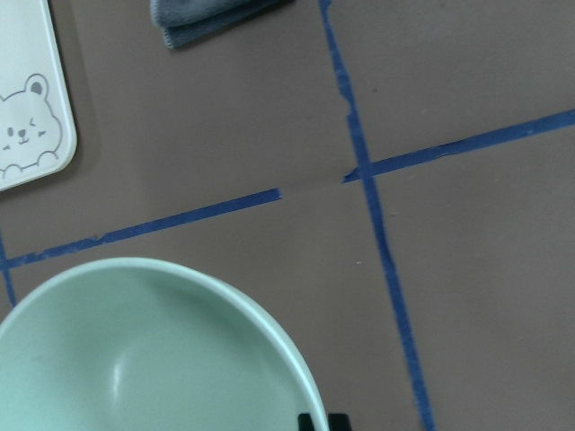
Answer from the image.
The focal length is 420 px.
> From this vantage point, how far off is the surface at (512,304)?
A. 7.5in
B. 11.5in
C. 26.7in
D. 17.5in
B
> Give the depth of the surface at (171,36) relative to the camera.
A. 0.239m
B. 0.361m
B
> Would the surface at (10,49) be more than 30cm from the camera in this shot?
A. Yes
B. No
A
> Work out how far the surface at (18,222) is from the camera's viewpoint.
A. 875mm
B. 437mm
B
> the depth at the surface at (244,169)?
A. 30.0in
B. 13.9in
B
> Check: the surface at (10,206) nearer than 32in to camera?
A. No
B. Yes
B
